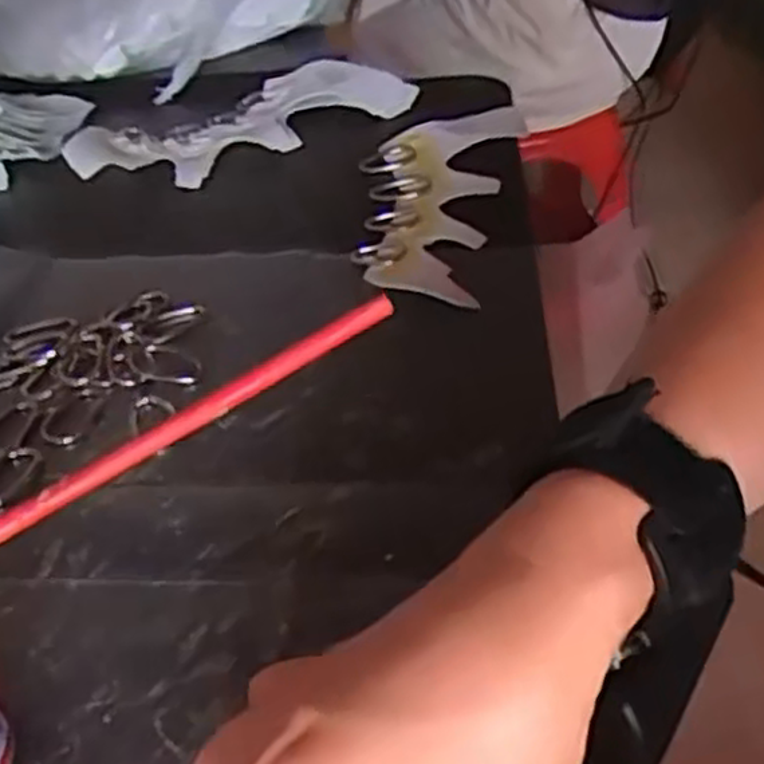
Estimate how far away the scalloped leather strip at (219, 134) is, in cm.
58.2
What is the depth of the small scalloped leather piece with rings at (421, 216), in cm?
51.2
